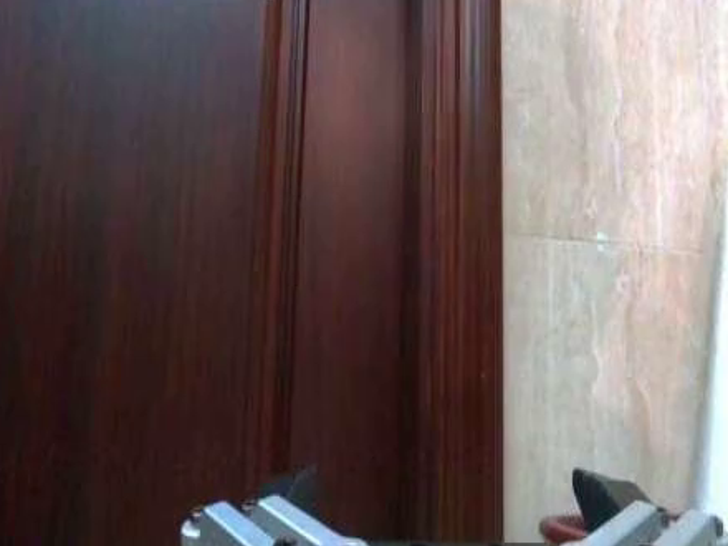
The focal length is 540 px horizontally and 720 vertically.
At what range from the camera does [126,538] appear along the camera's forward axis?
20.31 inches

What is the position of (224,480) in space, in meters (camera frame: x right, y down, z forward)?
(-0.133, 0.150, 0.530)

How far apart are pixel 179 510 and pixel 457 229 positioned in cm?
32.6

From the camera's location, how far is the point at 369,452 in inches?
21.44

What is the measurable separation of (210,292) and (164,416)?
9.9 centimetres

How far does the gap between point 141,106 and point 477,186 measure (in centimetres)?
34.5

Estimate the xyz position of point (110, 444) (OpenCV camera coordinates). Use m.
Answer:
(-0.235, 0.121, 0.528)

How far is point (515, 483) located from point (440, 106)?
0.886ft

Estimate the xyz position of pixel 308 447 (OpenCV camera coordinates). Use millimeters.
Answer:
(-54, 131, 541)

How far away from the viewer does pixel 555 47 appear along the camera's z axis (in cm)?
53.9

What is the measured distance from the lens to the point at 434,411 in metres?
0.48

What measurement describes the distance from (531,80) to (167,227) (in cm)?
37.8

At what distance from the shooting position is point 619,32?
0.55m

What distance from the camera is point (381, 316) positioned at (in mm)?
569

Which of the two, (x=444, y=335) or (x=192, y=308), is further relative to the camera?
(x=192, y=308)

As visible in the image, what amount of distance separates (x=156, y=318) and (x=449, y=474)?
30.4 cm

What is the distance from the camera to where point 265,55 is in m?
0.60

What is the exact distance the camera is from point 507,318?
491 millimetres

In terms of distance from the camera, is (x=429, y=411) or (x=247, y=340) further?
(x=247, y=340)

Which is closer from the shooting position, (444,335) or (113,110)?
(444,335)

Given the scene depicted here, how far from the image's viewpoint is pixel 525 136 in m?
0.52
